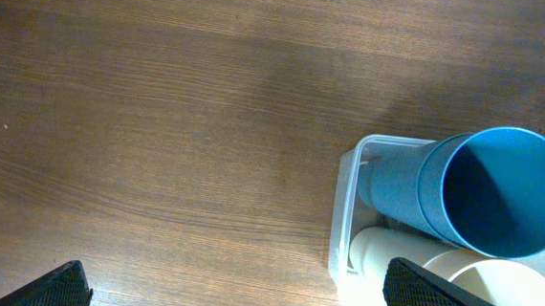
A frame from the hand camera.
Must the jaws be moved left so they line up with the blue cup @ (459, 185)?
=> nope
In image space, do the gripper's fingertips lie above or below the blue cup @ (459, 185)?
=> below
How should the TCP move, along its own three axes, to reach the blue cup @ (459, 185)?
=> 213 millimeters to the right, 76 millimeters down, 189 millimeters forward
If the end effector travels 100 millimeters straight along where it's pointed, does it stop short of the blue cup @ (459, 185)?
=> yep
